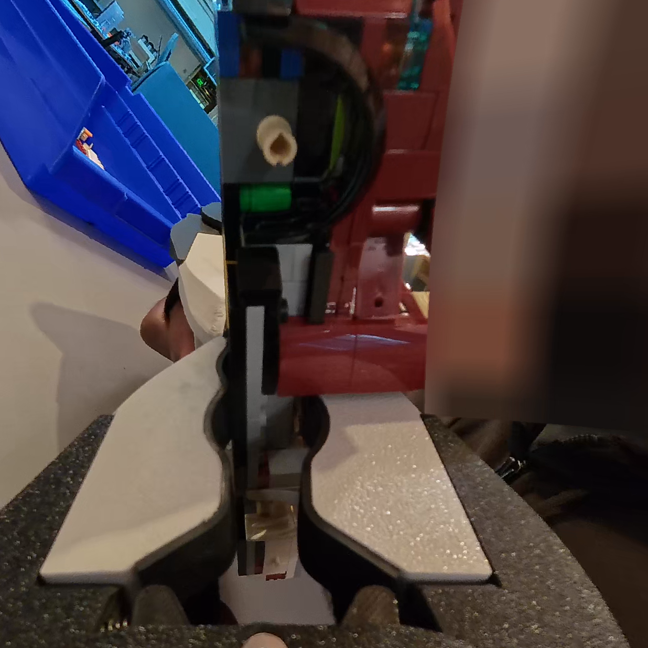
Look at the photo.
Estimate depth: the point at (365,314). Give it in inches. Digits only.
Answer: 3.7
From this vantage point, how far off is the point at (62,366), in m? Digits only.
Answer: 0.203
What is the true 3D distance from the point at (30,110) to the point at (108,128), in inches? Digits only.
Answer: 10.5
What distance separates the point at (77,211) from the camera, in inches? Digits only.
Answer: 14.0
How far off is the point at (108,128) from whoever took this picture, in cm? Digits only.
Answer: 56.8
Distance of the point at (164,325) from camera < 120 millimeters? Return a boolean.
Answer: False
